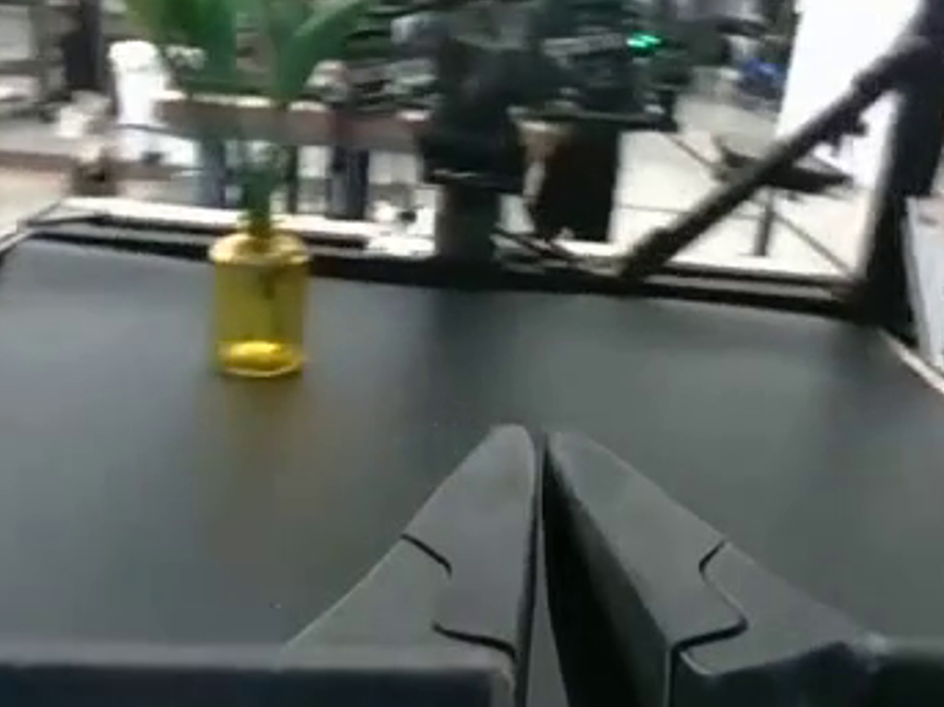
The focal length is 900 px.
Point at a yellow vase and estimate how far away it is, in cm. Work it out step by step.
Location: (257, 257)
Edges: (260, 235), (260, 375)
Apparent span = 375 - 235 = 140 px
True span ≈ 8.8 cm
Depth = focal length * true span / apparent span = 900 * 8.8 / 140 = 56.6 cm
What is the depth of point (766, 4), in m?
3.608
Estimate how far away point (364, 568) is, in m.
0.395
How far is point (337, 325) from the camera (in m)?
0.652
